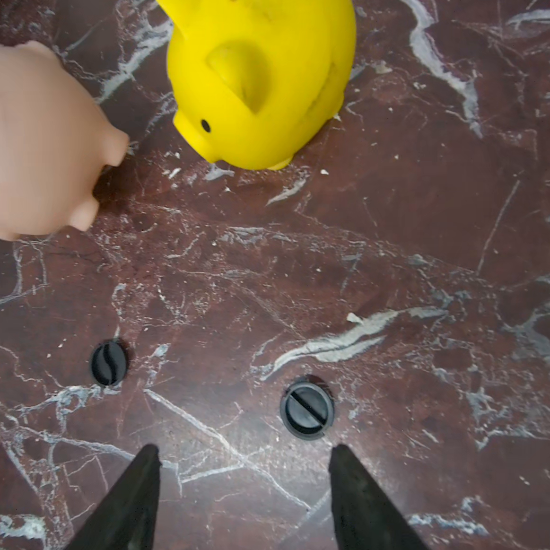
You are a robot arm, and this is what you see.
Question: For a two-finger grasp, how wide is the black round plug at <307, 409>?
Answer: Around 3.6 cm.

